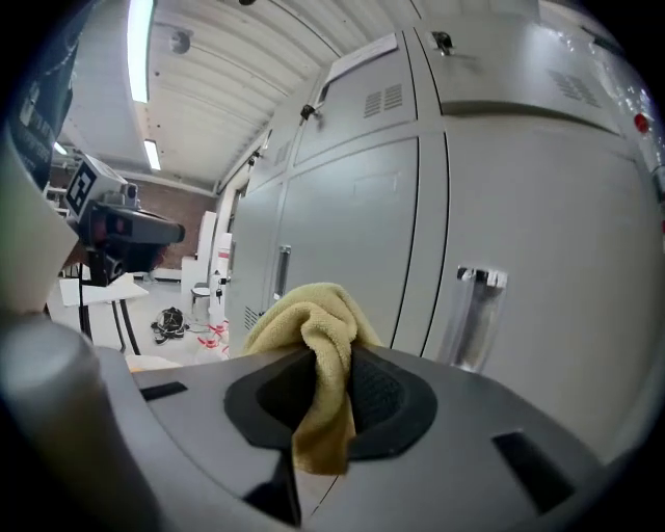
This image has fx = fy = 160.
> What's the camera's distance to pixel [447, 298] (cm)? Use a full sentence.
Looking through the camera, pixel [447, 298] is about 12.0 centimeters away.
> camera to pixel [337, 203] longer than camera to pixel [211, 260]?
No.
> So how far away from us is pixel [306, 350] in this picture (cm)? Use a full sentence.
In camera coordinates, pixel [306, 350] has a depth of 8.8 centimeters.
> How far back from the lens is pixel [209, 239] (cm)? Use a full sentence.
Pixel [209, 239] is at a depth of 313.1 centimeters.
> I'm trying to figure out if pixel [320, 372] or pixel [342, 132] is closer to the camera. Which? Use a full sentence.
Depth-wise, of pixel [320, 372] and pixel [342, 132], the nearer is pixel [320, 372].
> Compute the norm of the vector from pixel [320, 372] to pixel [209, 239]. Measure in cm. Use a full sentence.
Pixel [320, 372] and pixel [209, 239] are 429.8 centimeters apart.
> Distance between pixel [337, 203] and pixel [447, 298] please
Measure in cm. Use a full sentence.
Pixel [337, 203] and pixel [447, 298] sit about 18.0 centimeters from each other.
